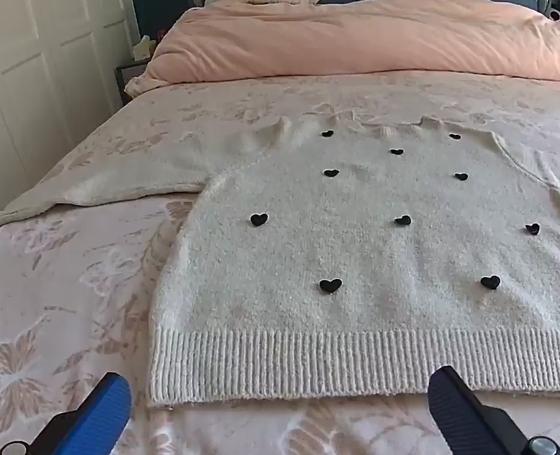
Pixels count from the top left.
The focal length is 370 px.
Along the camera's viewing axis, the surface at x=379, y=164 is 51.2 cm out.
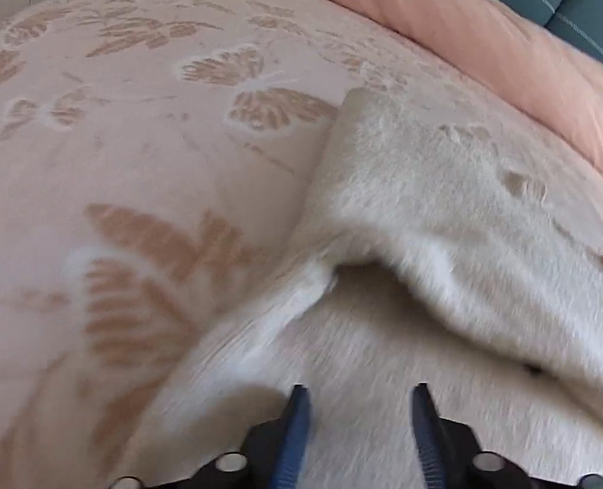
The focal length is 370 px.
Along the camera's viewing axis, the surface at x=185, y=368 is 11.7 cm out.
